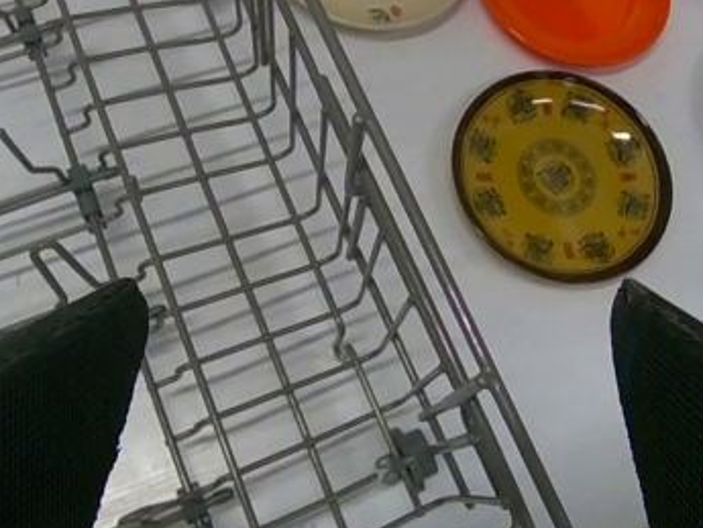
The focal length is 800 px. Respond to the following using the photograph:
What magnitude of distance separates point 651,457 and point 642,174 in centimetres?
44.2

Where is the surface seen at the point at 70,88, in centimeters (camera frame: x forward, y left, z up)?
(50.2, 17.4, 11.0)

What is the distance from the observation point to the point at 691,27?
57.8cm

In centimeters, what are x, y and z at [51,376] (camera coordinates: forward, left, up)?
(11.3, 4.0, -1.5)

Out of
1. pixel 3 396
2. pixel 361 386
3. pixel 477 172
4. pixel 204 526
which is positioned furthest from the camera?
pixel 477 172

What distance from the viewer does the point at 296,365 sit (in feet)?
1.542

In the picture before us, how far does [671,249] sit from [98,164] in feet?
1.217

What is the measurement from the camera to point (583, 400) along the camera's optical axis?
485 millimetres

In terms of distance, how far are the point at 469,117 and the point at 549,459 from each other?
219 millimetres

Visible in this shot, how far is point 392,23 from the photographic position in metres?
0.543

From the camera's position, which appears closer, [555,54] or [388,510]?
[388,510]

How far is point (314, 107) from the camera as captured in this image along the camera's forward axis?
1.704ft

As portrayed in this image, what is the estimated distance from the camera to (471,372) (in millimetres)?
480

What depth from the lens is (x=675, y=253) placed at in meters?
0.521

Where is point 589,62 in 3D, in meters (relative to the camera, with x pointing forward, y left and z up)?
(0.547, -0.169, 0.142)

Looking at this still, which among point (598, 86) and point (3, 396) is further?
point (598, 86)

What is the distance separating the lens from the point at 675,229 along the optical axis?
0.526m

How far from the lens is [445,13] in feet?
1.822

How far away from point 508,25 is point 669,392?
47.4cm

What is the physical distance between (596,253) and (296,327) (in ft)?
0.645

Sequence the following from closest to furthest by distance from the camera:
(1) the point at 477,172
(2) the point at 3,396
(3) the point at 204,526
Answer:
(2) the point at 3,396
(3) the point at 204,526
(1) the point at 477,172

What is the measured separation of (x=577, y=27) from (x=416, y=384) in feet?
0.963

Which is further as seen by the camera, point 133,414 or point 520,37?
point 520,37
